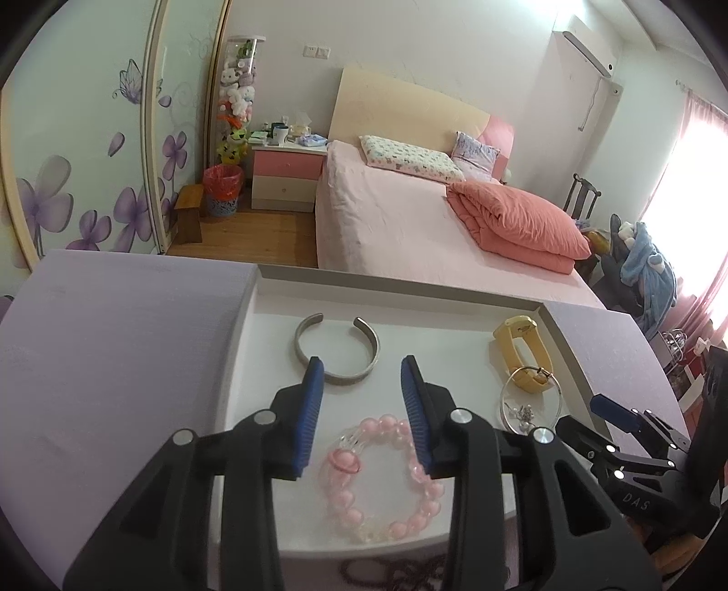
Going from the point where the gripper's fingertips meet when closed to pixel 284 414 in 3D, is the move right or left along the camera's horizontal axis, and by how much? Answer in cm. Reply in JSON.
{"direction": "left", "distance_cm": 2.4}

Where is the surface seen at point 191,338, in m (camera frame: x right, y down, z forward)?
(-0.136, 0.033, 0.190)

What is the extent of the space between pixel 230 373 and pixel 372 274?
2.227ft

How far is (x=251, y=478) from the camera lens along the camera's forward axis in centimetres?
5.1

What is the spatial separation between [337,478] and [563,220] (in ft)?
4.911

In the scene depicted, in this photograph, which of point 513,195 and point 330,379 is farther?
point 513,195

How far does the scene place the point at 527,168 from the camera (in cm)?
212.3

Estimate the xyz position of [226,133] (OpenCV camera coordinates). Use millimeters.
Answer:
(-900, -1080, 1451)

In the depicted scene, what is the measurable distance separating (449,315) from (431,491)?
174 millimetres

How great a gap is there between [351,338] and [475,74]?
2.322m

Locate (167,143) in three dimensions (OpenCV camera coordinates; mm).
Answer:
(-996, -783, 999)

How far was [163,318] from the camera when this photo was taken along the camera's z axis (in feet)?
0.636

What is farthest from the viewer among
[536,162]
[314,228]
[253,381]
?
[536,162]

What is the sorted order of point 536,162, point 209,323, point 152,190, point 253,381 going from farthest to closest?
point 536,162 → point 152,190 → point 209,323 → point 253,381

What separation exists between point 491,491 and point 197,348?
0.210 metres

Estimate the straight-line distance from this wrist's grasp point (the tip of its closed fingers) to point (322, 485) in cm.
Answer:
8.2

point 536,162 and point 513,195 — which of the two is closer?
point 513,195

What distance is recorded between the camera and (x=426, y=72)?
1.491 meters

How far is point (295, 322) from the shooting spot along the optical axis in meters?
0.226

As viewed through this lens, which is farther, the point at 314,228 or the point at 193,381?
the point at 314,228

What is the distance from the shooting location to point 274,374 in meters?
0.189

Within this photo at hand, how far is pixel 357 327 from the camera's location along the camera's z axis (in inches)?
9.36

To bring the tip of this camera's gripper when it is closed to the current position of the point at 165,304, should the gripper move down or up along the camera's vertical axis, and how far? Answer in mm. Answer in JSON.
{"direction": "up", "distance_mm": 28}

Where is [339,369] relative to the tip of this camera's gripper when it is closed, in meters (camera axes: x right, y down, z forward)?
(-0.018, 0.020, 0.076)

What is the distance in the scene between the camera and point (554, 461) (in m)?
0.051

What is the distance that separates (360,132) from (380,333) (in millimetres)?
1899

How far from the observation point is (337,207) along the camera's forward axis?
1.146 meters
